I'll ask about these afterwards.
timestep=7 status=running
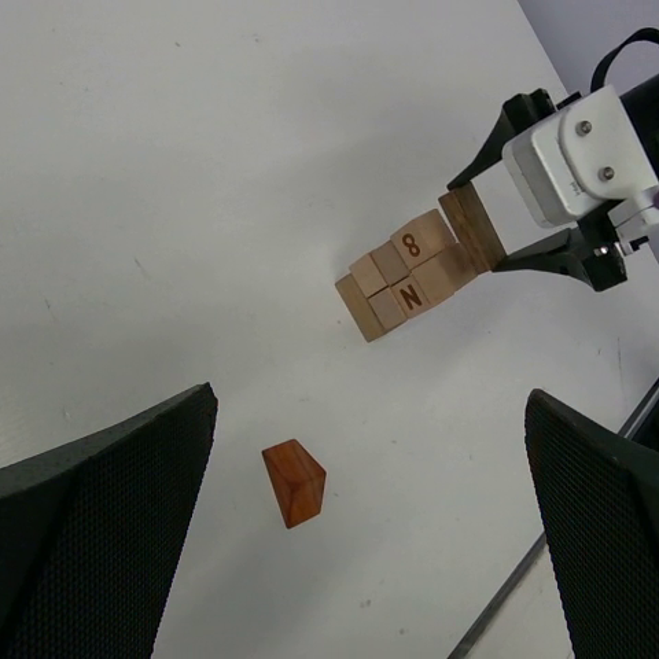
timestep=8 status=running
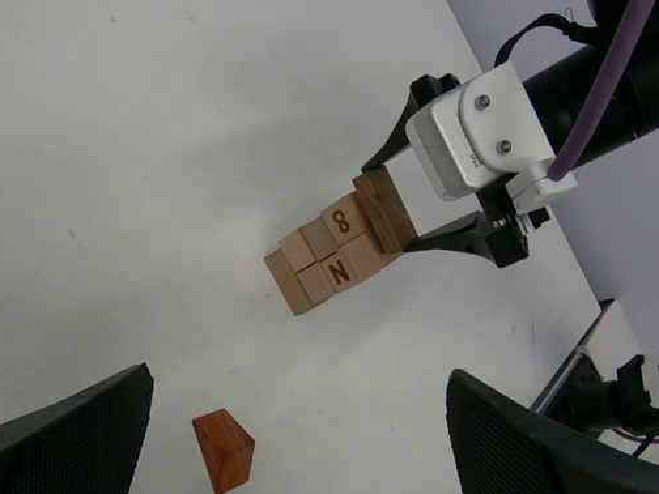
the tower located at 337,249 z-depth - 0.400 meters
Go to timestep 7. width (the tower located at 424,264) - 0.061 meters
